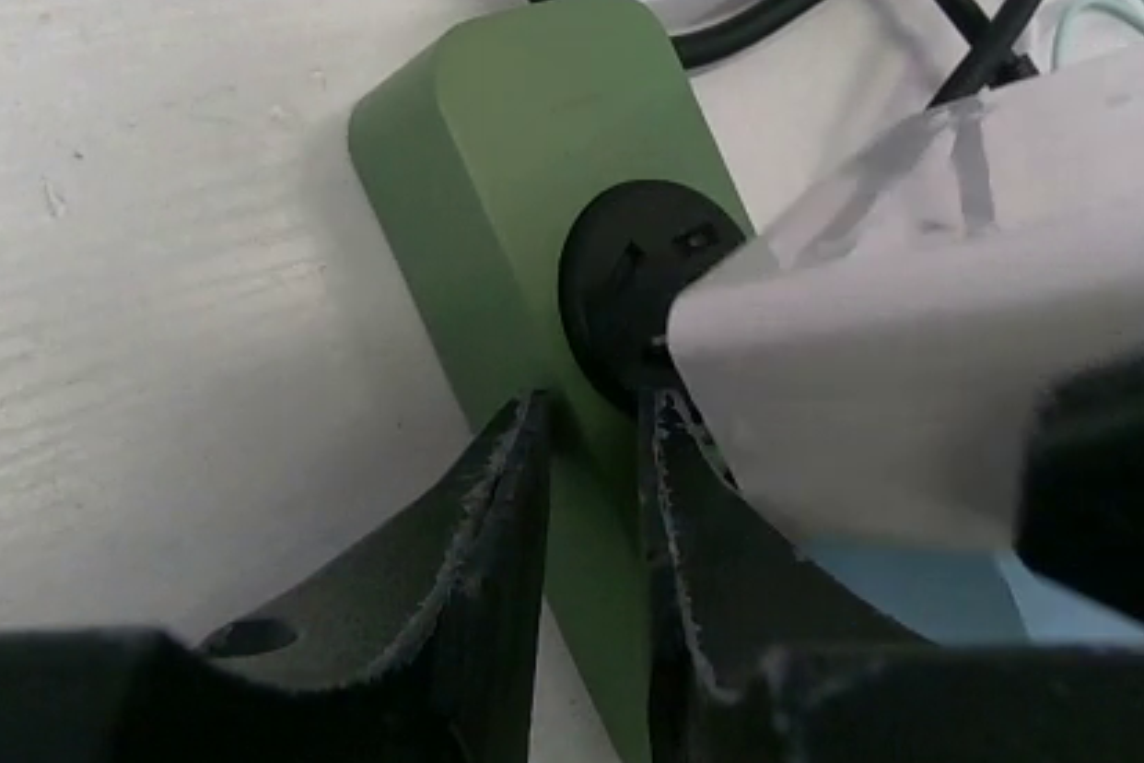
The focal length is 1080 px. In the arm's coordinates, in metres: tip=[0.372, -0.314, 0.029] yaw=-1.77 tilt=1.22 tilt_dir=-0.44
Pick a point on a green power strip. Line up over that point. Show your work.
Green power strip: pixel (540, 106)
Going straight down, the gripper lands at: (594, 410)
Gap right in the image ≈ -0.011 m
Gap up in the image ≈ 0.042 m
Image right, in the arm's axes = (cos(yaw), sin(yaw)) = (cos(-1.77), sin(-1.77)) = (-0.198, -0.980)
Image up, in the arm's axes = (-sin(yaw), cos(yaw)) = (0.980, -0.198)
Move = gap right × image right + gap up × image up = -0.011 × (-0.198, -0.980) + 0.042 × (0.980, -0.198) = (0.043, 0.002) m
New position = tip + move = (0.372, -0.314) + (0.043, 0.002) = (0.415, -0.312) m
Length of the move = √(0.043² + 0.002²) = 0.043 m
Lined up to begin with (within 0.02 m)? 0.043 ≥ 0.02, so no
